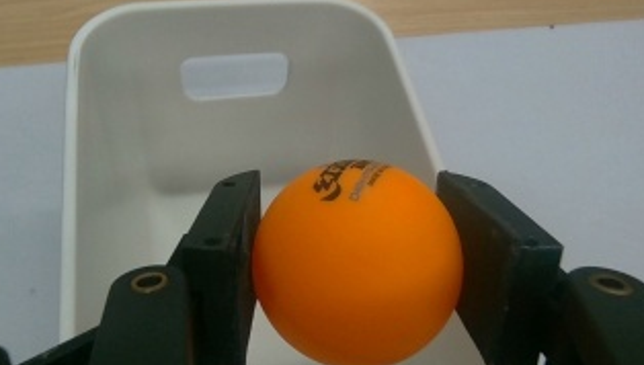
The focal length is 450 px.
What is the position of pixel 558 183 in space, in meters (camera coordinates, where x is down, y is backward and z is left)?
(0.001, -0.250, -0.130)

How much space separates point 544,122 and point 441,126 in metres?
0.065

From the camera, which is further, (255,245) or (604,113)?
(604,113)

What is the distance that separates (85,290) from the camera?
0.338 ft

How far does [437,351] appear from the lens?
131mm

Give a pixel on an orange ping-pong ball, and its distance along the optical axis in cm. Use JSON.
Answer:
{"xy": [357, 265], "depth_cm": 7.7}

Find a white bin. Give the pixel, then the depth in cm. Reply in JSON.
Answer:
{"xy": [124, 119], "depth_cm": 16.3}

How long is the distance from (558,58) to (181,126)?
0.836 ft

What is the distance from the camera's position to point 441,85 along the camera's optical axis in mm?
279

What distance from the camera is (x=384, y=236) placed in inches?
3.11

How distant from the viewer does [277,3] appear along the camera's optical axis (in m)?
0.151

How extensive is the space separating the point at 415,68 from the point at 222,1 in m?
0.165

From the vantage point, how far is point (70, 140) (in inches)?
4.39

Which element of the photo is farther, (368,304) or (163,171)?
(163,171)

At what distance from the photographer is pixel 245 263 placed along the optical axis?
0.083m

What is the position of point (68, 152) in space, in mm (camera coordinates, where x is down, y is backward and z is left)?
(-8, -109, 64)

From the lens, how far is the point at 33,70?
0.800 ft

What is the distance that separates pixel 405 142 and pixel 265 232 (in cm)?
6.8

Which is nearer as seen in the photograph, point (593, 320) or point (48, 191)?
point (593, 320)
